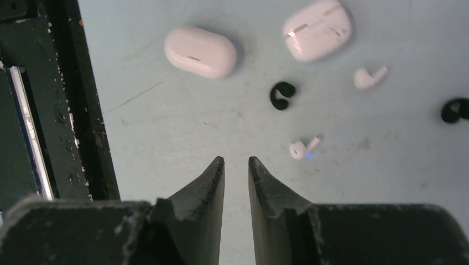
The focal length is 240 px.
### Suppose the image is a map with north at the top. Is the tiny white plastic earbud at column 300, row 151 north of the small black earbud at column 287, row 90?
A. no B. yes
A

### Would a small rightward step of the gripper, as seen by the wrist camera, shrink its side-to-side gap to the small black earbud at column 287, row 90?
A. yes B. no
A

